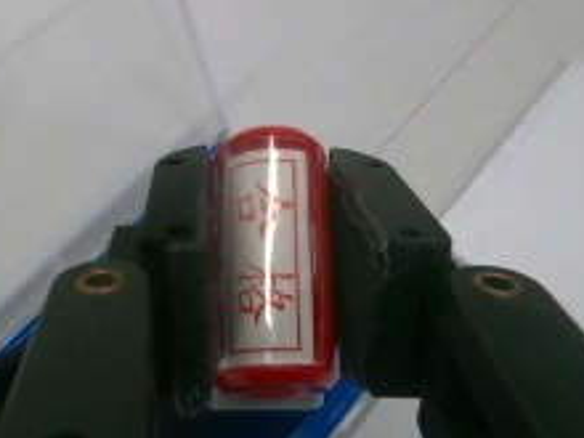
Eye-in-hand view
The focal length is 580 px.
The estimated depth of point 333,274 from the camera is 0.11 m.
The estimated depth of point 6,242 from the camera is 0.18 m.
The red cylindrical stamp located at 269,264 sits 0.10 m from the camera.
